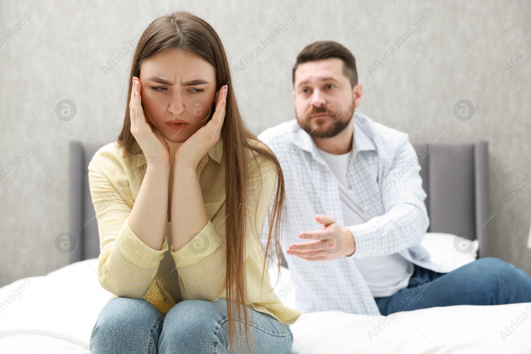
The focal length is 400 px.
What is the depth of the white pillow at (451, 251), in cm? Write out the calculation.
Endpoints: (421, 243), (479, 243)
Real span ≈ 25.2 cm
Apparent span = 479 - 421 = 58 px
Depth = focal length × real span / apparent span = 400 × 25.2 / 58 = 173.8 cm
